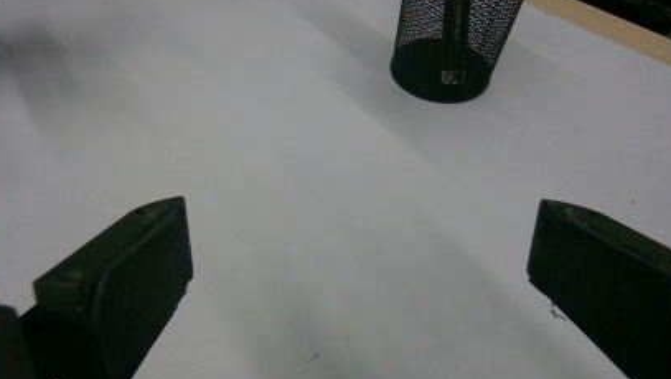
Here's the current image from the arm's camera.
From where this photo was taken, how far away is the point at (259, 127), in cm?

approx. 26.5 cm

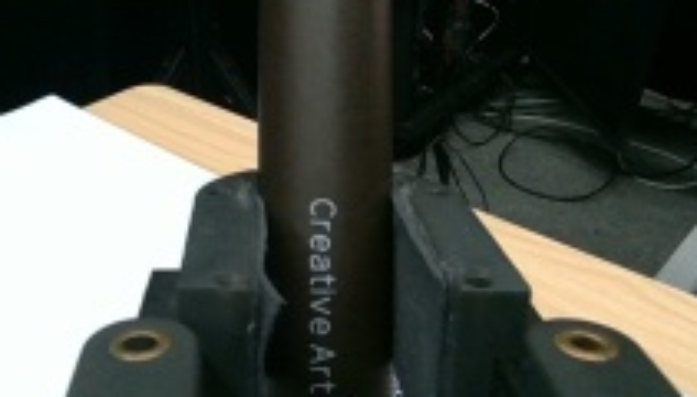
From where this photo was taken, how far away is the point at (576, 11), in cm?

approx. 174.7 cm

